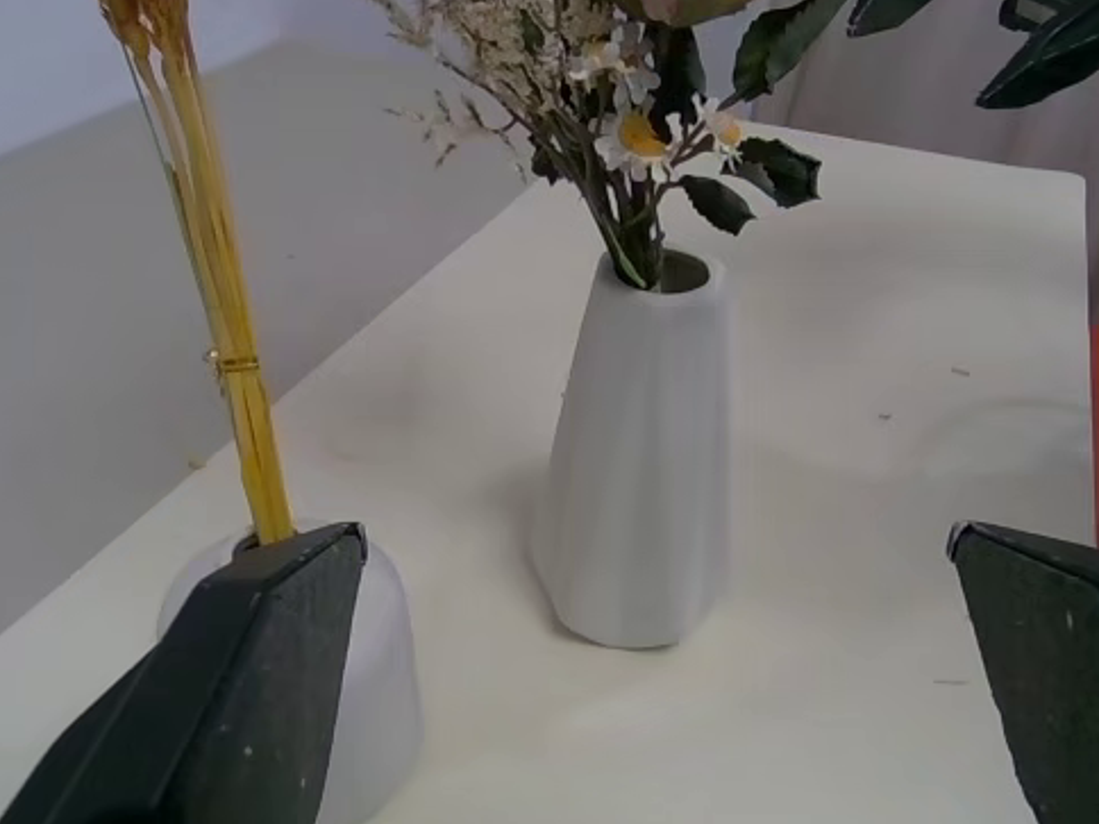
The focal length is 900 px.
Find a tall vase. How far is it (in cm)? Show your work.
Position in the image: (627, 543)
Endpoints: (553, 448), (728, 450)
Apparent size = sqrt((728 - 553)^2 + (450 - 448)^2) = 175 px
Physical size ≈ 5.9 cm
Distance from the camera = focal length * physical size / apparent size = 900 * 5.9 / 175 = 30.3 cm
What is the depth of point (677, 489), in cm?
29.5
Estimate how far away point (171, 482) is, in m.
0.40
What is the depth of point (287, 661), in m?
0.08
